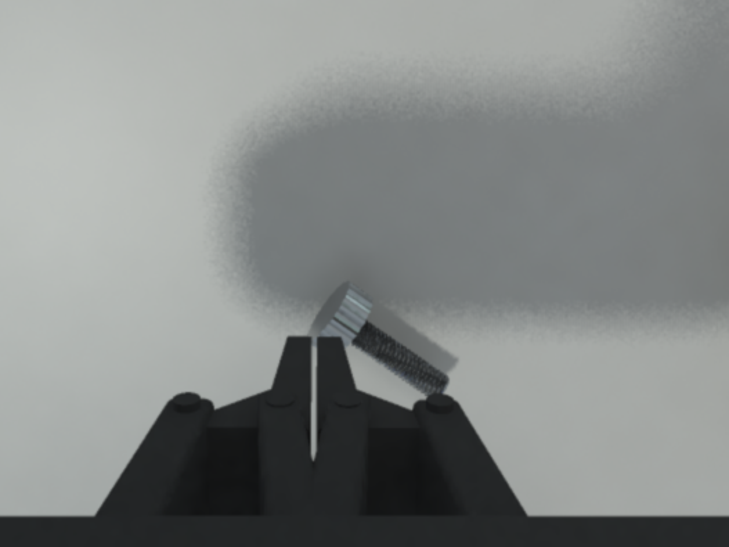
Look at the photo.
Q: closer one? point column 726, row 435 / the bolt @ column 356, row 330
A: bolt @ column 356, row 330
Q: How far into the scene is point column 78, row 285, counting from the camera? Give it in metres.
A: 0.206
Q: How far off is point column 119, row 2 from whoever took this picture? Give it in metres.
A: 0.186
Q: What's the camera depth reading for point column 696, row 270? Give it in metres.
A: 0.214
Q: Does point column 583, row 261 sit beyond the 0.37 m mark from the camera? Yes or no?
A: no
Q: How far apart, point to point, are point column 40, row 7 and the bolt @ column 356, row 330? Give it in metres.
A: 0.109
